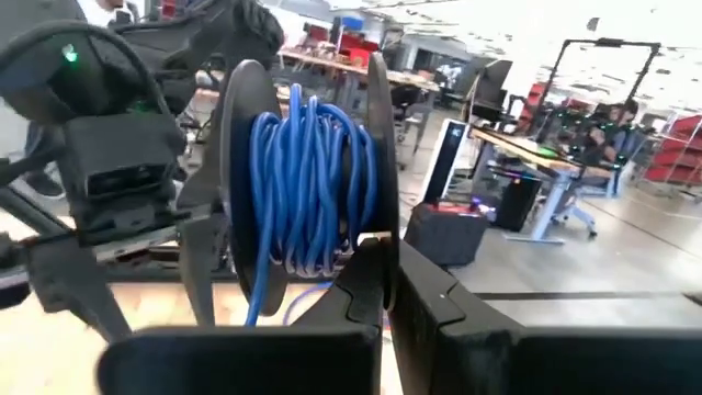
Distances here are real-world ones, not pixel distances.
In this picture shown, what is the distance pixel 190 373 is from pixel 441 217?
219.1 centimetres

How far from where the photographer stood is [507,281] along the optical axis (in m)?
2.33

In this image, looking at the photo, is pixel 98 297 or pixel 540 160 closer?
pixel 98 297

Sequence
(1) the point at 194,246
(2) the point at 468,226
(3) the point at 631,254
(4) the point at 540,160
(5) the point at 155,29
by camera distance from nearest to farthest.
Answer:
(1) the point at 194,246
(5) the point at 155,29
(2) the point at 468,226
(4) the point at 540,160
(3) the point at 631,254

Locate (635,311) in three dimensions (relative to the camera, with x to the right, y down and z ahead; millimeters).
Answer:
(1898, 784, 2305)

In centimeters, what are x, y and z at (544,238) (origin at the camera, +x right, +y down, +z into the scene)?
(173.1, 40.4, 310.8)

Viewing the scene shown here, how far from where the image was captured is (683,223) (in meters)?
4.47

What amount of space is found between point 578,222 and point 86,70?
4.36 meters

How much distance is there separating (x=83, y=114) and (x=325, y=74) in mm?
4622

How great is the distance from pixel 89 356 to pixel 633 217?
17.861 ft

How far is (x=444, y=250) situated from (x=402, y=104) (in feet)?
6.71

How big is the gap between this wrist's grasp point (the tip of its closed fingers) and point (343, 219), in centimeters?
1.6

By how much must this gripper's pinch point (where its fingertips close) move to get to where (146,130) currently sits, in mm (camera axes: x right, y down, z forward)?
(-135, -57, 103)

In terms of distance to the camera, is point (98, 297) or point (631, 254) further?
point (631, 254)

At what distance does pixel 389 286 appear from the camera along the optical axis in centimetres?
8.6

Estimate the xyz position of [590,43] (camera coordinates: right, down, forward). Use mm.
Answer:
(2255, -1405, 3252)

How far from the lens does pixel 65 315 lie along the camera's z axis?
43.5cm

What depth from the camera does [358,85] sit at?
4529 mm

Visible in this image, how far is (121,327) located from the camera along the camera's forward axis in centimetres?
20.4

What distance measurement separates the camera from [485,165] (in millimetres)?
3462

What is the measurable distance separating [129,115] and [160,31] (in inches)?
6.74

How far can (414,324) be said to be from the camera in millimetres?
71

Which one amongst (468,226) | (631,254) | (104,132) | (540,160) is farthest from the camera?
(631,254)

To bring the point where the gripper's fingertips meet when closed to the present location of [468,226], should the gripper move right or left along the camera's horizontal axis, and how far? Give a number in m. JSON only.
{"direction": "right", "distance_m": 0.753}

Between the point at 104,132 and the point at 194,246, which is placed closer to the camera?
the point at 104,132

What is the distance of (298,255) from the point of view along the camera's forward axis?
111 mm

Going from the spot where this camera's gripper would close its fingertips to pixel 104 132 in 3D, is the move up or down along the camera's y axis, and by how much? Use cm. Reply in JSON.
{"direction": "up", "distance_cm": 5.3}
